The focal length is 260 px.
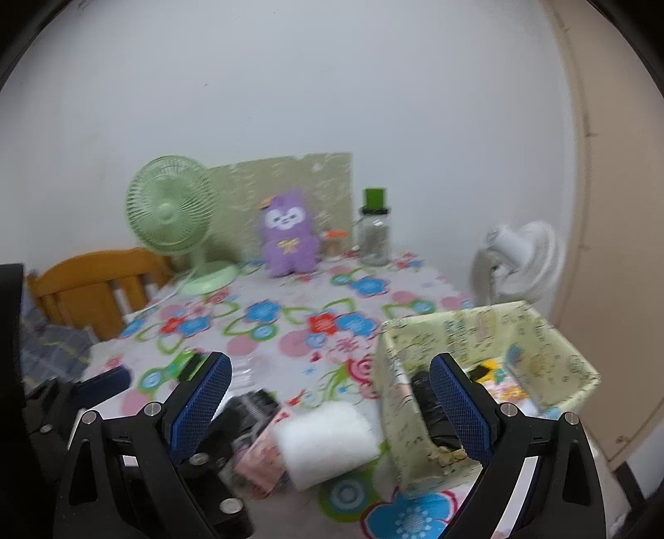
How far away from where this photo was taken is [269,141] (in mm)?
585

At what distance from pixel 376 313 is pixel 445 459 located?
1.067 feet

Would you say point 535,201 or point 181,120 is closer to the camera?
point 181,120

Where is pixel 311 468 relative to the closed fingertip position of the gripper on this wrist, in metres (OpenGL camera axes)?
(-0.017, -0.121, -0.047)

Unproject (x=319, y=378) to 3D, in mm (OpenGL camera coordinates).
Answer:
(-13, -119, -307)

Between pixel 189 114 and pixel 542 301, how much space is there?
5.240 ft

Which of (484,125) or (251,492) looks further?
(484,125)

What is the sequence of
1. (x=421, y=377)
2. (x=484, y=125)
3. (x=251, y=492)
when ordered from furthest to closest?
(x=484, y=125) > (x=421, y=377) > (x=251, y=492)

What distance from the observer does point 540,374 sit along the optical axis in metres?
0.202

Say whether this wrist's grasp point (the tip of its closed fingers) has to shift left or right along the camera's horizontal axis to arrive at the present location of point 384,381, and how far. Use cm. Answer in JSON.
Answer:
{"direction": "right", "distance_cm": 4.9}

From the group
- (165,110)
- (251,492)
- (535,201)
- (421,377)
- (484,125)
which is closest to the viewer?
(251,492)

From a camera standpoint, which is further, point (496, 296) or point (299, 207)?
point (496, 296)

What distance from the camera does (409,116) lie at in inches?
23.14

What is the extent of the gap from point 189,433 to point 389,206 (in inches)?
28.51

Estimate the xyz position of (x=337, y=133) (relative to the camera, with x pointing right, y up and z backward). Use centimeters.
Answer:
(1.9, 40.1, -59.7)

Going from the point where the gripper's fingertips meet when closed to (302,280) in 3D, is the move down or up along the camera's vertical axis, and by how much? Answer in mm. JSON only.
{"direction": "up", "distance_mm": 45}

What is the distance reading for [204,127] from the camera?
53.7cm

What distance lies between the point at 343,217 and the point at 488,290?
2.108 ft

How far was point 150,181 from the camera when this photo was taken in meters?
0.386

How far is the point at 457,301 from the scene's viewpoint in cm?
44.5

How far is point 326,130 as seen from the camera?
590 millimetres

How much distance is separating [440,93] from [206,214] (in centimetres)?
73.0

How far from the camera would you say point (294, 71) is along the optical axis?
0.502 meters

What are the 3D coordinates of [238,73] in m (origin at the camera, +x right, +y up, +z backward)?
(-0.246, 0.570, -0.481)

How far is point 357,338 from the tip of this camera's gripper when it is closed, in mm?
252

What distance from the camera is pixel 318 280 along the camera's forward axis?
0.566 m

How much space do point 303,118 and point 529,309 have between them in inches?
25.60
